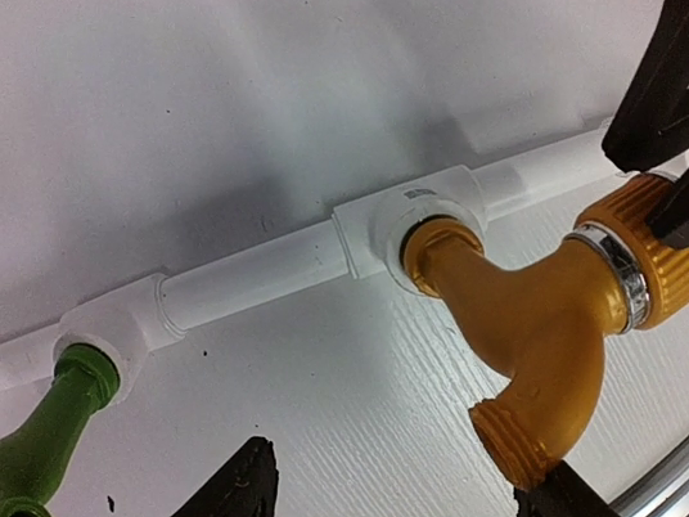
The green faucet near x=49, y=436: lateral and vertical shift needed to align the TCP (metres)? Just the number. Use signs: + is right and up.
[-0.111, -0.012]
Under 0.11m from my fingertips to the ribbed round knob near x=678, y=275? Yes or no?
Yes.
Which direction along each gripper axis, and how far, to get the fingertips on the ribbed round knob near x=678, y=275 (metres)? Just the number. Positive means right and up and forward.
[0.067, 0.039, 0.017]
